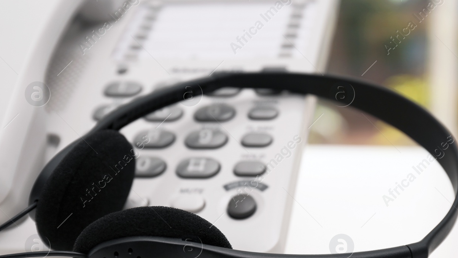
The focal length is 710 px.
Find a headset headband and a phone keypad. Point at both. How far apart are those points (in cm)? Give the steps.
Headset headband: at (363, 102), depth ~ 34.1 cm
Phone keypad: at (200, 141), depth ~ 31.6 cm
Difference across the image ~ 7.9 cm
Depth difference = 34.1 - 31.6 = 2.5 cm
Straight-line distance = sqrt(difference across the image**2 + depth difference**2) = sqrt(7.9**2 + 2.5**2) = 8.3 cm
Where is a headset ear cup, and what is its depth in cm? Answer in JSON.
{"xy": [150, 228], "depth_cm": 22.1}
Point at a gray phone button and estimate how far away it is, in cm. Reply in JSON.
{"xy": [215, 113], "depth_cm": 33.6}
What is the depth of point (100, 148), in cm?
26.7
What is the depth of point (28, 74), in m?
0.304
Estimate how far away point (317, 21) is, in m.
0.376
